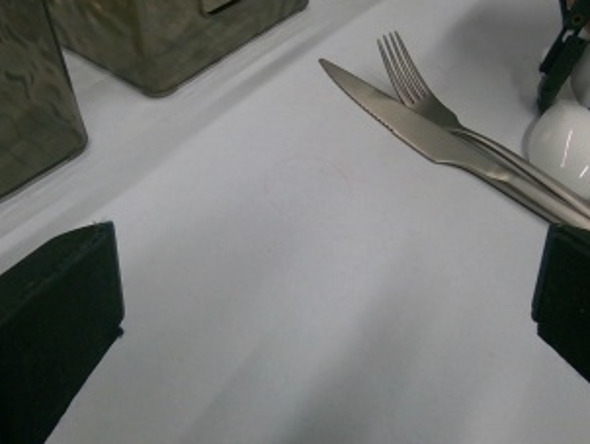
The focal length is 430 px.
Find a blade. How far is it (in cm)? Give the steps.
Pixel: (424, 135)
Edge pixels: (336, 83), (488, 175)
Span in the image = sqrt((488 - 336)^2 + (175 - 83)^2) = 178 px
True span ≈ 9.7 cm
Depth = focal length * true span / span in the image = 430 * 9.7 / 178 = 23.4 cm
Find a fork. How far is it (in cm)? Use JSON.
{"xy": [417, 96], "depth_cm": 24.3}
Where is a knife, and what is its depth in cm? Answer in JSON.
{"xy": [448, 151], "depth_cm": 21.5}
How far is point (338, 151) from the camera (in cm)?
21.1
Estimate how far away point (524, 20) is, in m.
0.33
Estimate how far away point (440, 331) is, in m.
0.16
